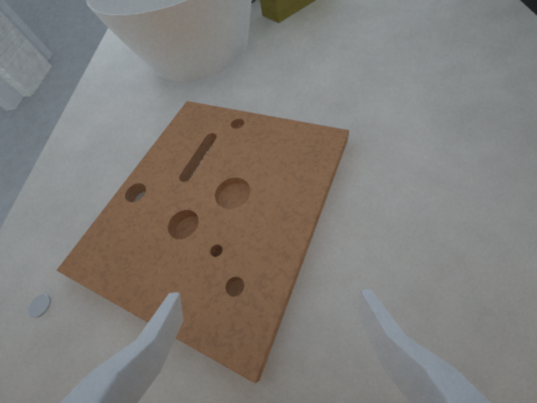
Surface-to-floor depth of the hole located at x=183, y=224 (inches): 0.5
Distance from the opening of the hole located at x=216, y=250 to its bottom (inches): 0.5
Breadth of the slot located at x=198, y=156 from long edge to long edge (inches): 0.5
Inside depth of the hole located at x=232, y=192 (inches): 0.4
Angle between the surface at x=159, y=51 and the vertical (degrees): 17
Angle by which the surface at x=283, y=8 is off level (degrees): 90
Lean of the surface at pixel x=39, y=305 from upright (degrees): 90
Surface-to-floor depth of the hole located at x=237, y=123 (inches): 0.3
